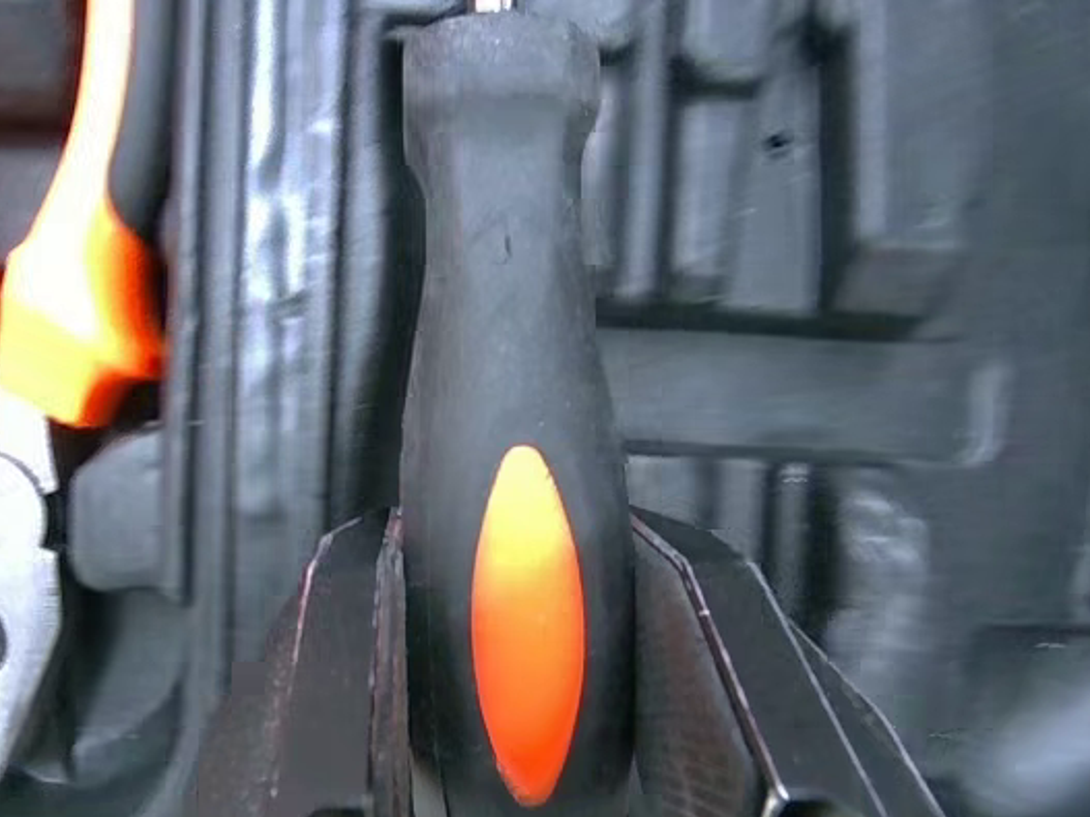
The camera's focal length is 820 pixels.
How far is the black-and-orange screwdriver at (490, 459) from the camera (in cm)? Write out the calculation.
Real size ≈ 2.3 cm
Edge pixels: (399, 464), (620, 452)
Size in the image = √((620 - 399)² + (464 - 452)²) = 221 px
Distance = focal length · real size / size in the image = 820 · 2.3 / 221 = 8.5 cm
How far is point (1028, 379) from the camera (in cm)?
11.5
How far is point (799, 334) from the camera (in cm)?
11.6
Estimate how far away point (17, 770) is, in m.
0.117
